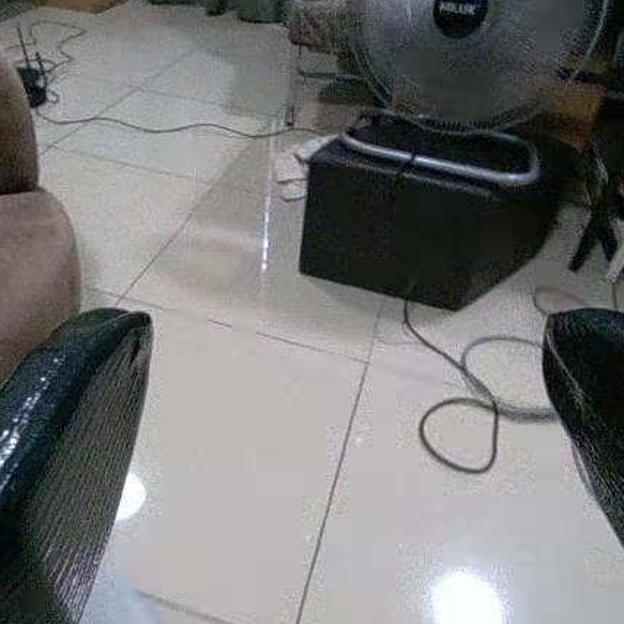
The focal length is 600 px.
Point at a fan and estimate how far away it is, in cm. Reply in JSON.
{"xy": [475, 28], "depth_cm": 101.7}
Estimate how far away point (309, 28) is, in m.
1.769
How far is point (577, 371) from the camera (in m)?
0.092
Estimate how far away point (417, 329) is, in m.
1.249
